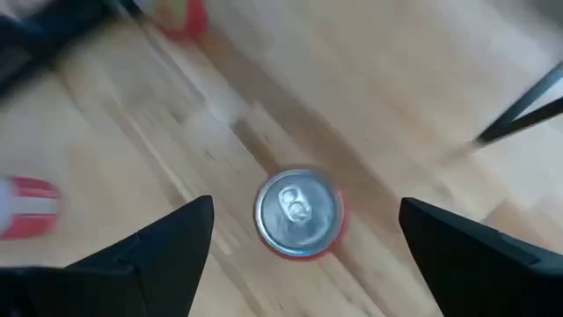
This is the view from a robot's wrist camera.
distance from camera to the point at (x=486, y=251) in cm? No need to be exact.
About 7 centimetres

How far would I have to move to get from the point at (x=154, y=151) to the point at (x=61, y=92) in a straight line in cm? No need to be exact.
About 16 centimetres

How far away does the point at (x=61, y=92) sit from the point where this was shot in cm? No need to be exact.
About 36 centimetres

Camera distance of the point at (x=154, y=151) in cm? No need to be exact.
About 33 centimetres

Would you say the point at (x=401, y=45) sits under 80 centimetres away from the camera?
Yes

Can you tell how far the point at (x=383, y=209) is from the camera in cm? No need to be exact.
About 30 centimetres

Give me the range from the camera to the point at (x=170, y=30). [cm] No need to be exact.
About 33 centimetres

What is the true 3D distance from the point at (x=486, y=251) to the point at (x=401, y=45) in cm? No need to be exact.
About 32 centimetres

